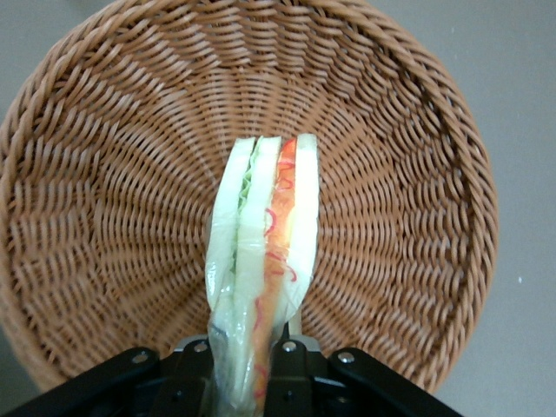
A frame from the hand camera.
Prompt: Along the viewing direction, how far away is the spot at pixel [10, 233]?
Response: About 193 mm

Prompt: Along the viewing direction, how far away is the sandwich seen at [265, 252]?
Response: About 143 mm

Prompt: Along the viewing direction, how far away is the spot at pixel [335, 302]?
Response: About 237 mm

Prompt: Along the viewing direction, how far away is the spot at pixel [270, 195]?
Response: About 159 mm

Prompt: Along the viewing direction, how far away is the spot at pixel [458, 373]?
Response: About 261 mm

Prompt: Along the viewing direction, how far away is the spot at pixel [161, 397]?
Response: About 86 mm

